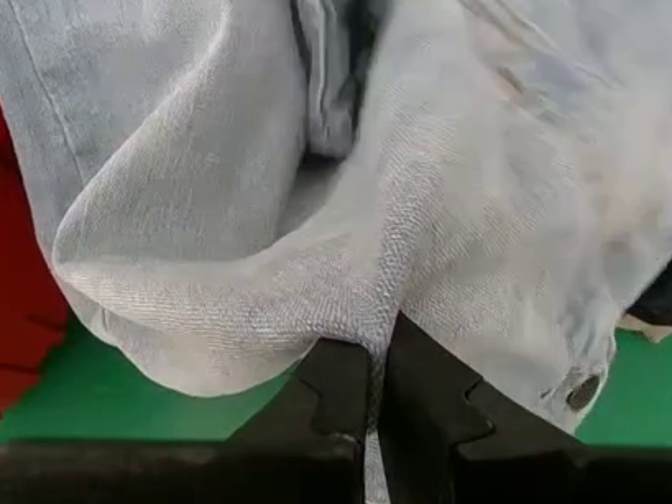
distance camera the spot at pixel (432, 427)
6.3 cm
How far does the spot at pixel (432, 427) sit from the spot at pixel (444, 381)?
1.1 cm
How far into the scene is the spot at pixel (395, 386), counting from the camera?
7.9 cm
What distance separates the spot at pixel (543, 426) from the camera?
6.3 cm
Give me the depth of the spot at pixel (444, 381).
7.3 cm
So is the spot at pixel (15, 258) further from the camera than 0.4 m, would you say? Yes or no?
no
